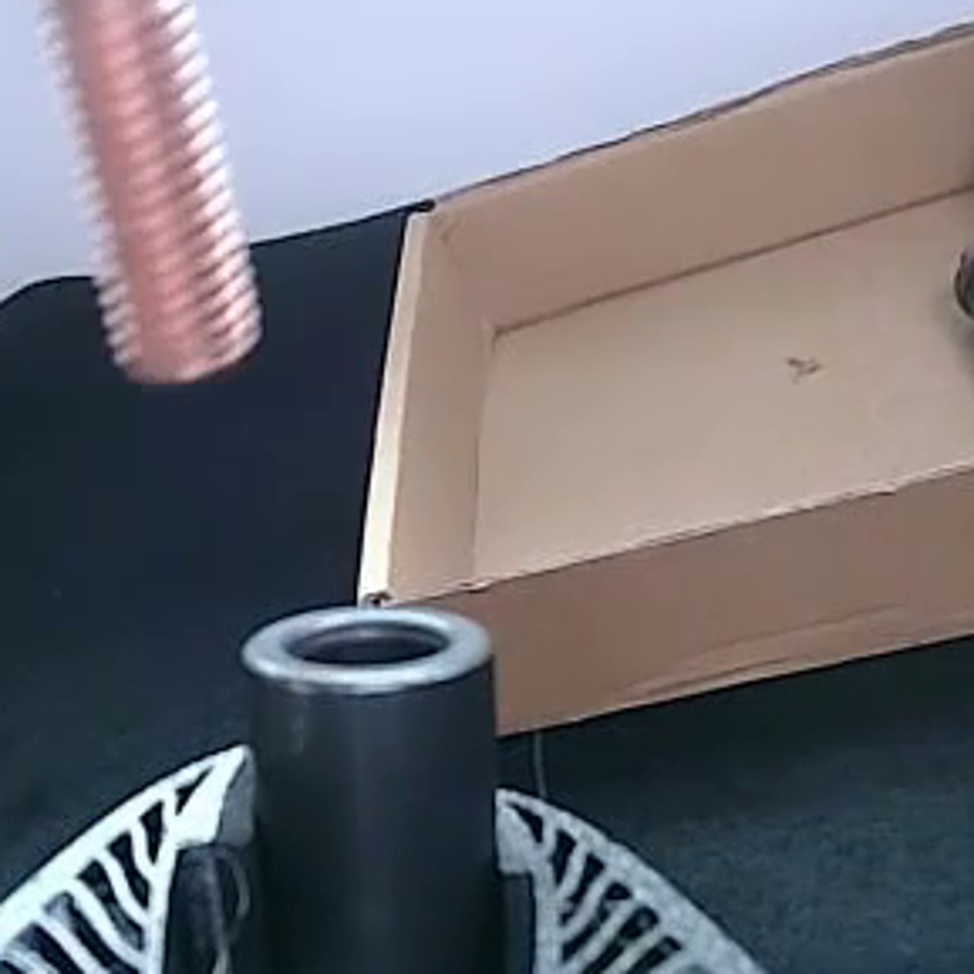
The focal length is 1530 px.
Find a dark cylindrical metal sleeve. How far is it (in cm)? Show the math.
Position in the image: (369, 837)
Endpoints: (257, 877), (500, 870)
Apparent size = sqrt((500 - 257)^2 + (877 - 870)^2) = 243 px
Real size ≈ 2.0 cm
Distance = focal length * real size / apparent size = 1530 * 2.0 / 243 = 12.6 cm
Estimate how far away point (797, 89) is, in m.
0.371
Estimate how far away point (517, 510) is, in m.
0.356
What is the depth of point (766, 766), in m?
0.286
